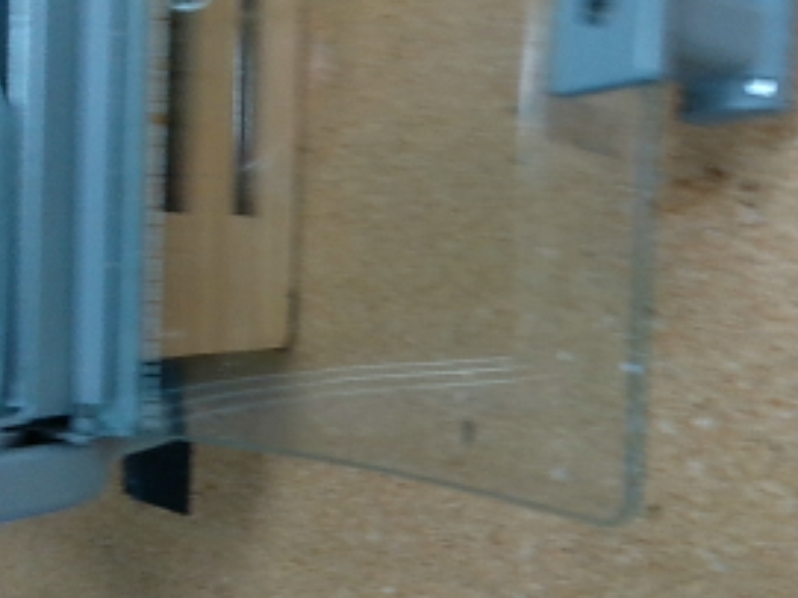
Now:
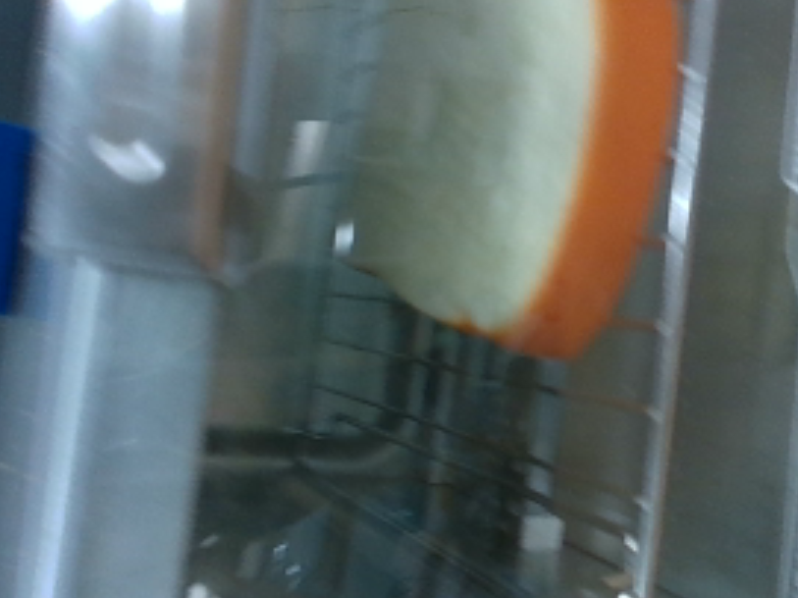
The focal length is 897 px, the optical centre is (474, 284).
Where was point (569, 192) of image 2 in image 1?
out of view
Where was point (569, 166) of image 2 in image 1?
out of view
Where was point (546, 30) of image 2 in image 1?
out of view
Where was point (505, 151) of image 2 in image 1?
out of view
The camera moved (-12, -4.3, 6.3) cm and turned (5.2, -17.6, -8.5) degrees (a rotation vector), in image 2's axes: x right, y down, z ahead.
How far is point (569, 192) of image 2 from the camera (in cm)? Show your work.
Same point in image 1: out of view, so can't triangulate
Depth by eye ≈ 19.2 cm
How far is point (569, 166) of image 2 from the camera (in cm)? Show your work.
Same point in image 1: out of view, so can't triangulate
Depth by eye ≈ 19.2 cm
